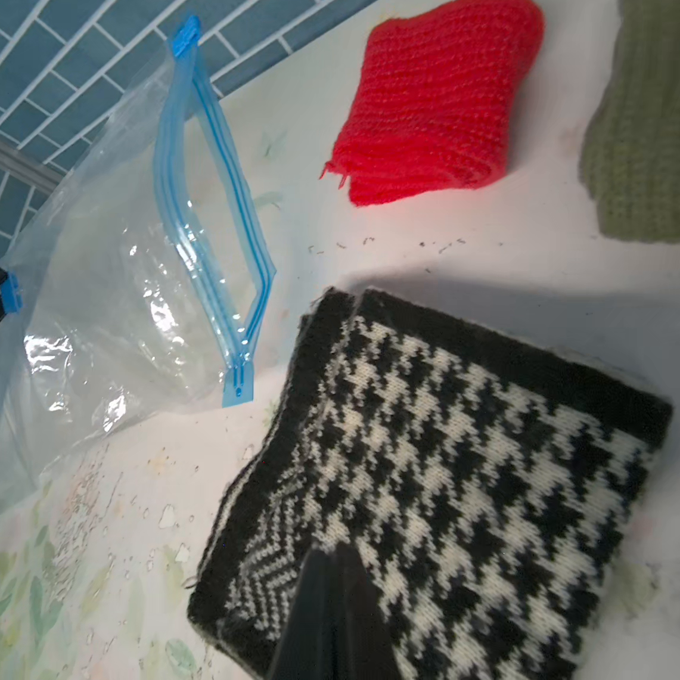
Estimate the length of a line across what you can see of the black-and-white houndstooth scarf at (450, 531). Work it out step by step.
Real size: about 17.8 cm
Edges: (256, 457), (600, 589)
Size in pixels = sqrt((600 - 256)^2 + (589 - 457)^2) = 368 px
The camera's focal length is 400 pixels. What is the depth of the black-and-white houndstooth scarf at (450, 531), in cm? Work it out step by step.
Depth = focal length * real size / size in pixels = 400 * 17.8 / 368 = 19.3 cm
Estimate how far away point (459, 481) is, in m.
0.17
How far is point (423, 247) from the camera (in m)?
0.27
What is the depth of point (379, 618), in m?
0.07
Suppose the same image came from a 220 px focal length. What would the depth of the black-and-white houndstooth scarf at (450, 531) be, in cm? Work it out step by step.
Depth = focal length * real size / size in pixels = 220 * 17.8 / 368 = 10.6 cm
